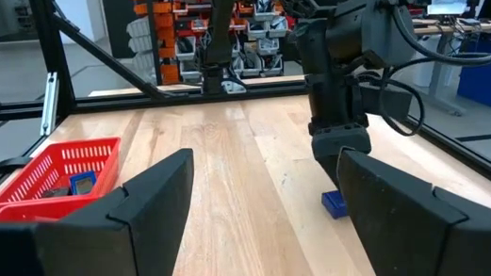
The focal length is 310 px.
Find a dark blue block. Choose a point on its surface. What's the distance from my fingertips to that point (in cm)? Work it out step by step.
Where the fingertips would meet: pixel (264, 160), depth ≈ 10.9 cm
Dark blue block: pixel (333, 201), depth ≈ 38.2 cm
Ahead = object depth − fingertip depth = 38.2 − 10.9 = 27.3 cm
Right of the fingertips ≈ 11.2 cm
Down from the fingertips ≈ 9.8 cm
Straight-line distance = √(ahead² + right² + down²) = √(27.3² + 11.2² + 9.8²) = 31.1 cm
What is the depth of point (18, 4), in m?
4.745
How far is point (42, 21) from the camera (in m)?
0.649
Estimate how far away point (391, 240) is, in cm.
7.5
